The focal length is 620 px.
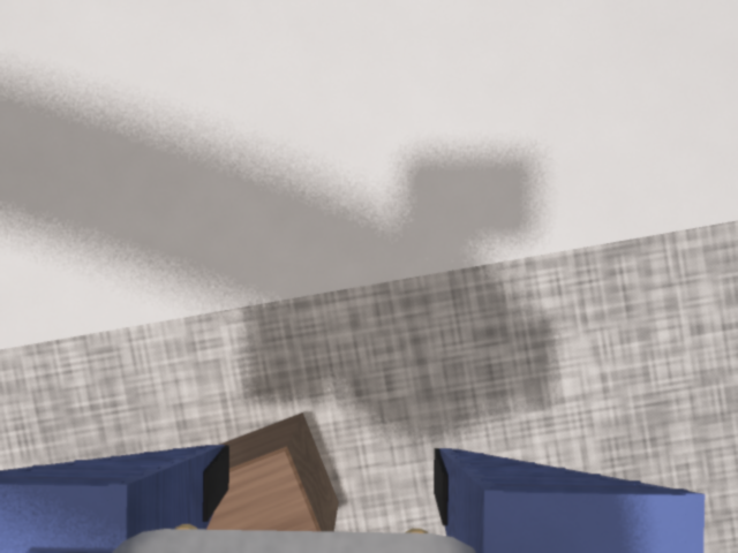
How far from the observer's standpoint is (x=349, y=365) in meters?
0.280

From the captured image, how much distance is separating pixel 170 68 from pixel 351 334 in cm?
14.4

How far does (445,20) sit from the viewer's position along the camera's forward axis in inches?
10.71

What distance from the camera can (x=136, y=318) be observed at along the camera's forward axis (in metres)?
0.281

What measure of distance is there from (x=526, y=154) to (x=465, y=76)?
4.4cm

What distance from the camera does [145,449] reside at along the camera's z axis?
284mm

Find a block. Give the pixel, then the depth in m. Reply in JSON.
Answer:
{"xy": [277, 482], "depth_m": 0.232}

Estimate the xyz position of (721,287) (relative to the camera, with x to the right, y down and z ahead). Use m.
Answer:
(0.158, 0.005, 0.275)

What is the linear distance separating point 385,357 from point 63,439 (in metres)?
0.153

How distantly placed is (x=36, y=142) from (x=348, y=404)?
185 mm

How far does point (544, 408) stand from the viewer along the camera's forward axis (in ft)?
0.917

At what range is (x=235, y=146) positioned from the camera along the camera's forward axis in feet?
0.907

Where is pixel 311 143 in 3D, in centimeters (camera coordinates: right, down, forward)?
(-2.6, -6.0, 27.6)

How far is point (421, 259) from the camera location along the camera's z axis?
277mm

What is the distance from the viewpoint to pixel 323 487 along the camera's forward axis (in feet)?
0.865
